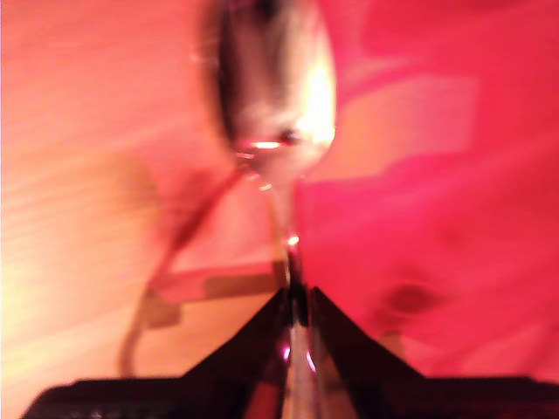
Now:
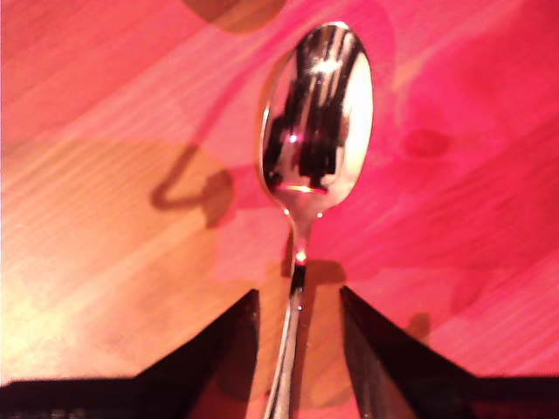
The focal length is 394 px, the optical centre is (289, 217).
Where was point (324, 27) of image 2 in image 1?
out of view
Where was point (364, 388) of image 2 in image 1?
on the gripper
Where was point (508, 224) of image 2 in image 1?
out of view
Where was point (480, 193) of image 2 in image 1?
out of view
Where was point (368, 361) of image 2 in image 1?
on the gripper
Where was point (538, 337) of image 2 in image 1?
out of view
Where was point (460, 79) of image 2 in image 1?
out of view
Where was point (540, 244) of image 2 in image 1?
out of view
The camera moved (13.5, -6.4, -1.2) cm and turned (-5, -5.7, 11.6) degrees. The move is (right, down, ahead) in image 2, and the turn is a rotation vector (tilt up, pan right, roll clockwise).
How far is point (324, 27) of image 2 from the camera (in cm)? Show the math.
Match in image 1: out of view, so can't triangulate
Depth ≈ 12.0 cm
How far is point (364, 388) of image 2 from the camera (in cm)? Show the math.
Match in image 1: it moves with the camera, so can't triangulate
Depth ≈ 10.4 cm
